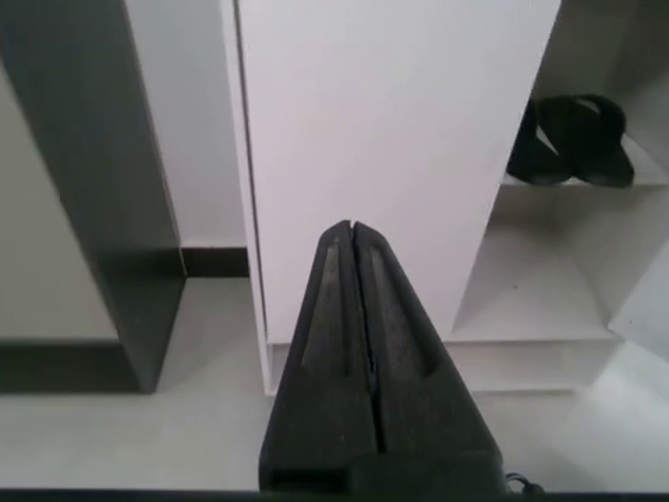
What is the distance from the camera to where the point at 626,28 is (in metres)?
0.64

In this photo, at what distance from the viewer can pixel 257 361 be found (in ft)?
2.48

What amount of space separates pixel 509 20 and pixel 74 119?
1.395 feet

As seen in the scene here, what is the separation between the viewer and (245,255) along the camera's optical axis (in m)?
0.87

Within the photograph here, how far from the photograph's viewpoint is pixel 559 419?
71.1cm

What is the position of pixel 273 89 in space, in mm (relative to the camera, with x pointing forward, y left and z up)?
(389, 53, 138)

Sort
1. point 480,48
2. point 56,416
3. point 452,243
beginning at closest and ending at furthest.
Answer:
1. point 480,48
2. point 452,243
3. point 56,416

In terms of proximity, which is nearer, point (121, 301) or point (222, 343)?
point (121, 301)

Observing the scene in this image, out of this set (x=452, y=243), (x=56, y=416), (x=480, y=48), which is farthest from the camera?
(x=56, y=416)

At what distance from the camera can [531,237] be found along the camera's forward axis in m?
0.79

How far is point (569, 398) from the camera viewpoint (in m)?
0.74

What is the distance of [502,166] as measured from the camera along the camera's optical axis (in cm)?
45.1

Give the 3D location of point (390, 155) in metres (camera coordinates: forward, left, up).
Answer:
(0.436, -0.053, 0.091)

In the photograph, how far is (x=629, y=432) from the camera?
703mm

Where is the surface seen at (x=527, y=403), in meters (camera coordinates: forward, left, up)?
(0.725, -0.306, -0.243)

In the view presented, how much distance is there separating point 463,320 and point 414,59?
0.40m

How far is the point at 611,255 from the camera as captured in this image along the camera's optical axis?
656mm

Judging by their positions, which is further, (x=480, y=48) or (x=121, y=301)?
(x=121, y=301)

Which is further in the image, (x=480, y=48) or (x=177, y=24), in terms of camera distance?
(x=177, y=24)

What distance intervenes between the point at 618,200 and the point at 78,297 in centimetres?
73.3

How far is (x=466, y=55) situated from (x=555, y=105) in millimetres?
338

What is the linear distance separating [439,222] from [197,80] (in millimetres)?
416

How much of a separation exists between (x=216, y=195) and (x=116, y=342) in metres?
0.30
